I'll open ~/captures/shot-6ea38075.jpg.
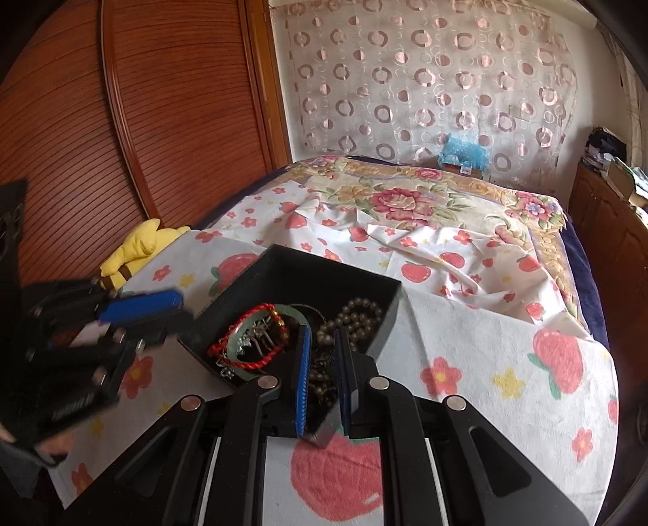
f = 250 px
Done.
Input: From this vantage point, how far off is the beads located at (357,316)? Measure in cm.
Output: 21.5
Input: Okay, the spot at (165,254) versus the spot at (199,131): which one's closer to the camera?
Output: spot at (165,254)
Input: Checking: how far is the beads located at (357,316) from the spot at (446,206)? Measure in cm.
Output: 88.9
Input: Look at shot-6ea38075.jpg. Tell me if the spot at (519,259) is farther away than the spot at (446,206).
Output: nope
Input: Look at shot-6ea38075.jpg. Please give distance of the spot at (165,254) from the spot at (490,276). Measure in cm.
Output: 75.1
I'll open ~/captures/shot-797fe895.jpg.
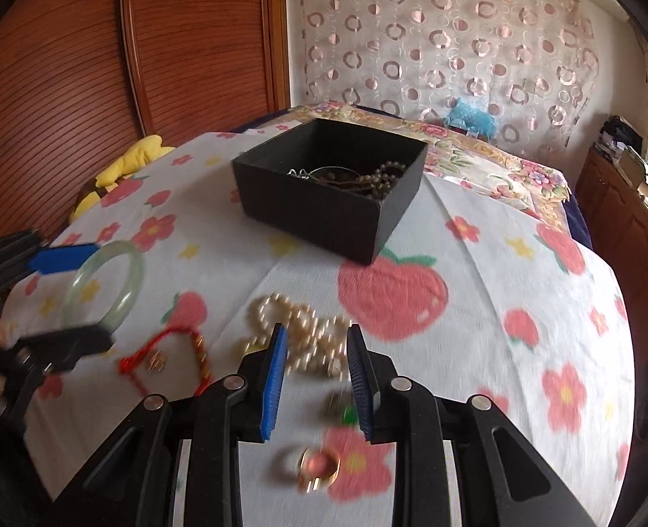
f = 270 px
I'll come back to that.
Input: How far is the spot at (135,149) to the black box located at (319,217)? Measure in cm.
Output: 60.2
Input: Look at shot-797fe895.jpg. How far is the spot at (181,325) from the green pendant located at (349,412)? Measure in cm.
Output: 12.1
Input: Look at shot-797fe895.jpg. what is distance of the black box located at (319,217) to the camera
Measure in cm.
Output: 18.6
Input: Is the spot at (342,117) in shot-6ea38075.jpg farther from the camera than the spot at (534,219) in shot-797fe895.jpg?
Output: yep
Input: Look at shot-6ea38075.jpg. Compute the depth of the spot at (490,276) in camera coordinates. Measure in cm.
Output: 56.4
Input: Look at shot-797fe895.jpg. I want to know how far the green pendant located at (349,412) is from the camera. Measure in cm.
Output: 12.2
